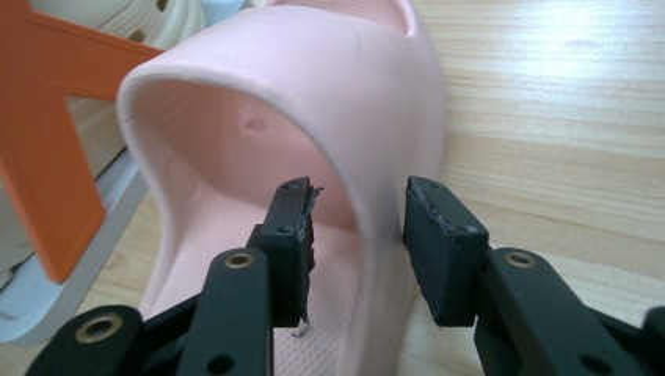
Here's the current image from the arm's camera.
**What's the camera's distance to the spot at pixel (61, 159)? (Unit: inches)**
5.9 inches.

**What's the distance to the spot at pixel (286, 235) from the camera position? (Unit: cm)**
7.3 centimetres.

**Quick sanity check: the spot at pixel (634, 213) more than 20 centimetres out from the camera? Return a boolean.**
False

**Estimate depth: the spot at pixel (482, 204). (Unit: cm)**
13.5 centimetres.

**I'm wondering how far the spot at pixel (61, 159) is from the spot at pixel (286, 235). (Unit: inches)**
5.3 inches.

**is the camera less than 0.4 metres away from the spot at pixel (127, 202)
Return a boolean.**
True

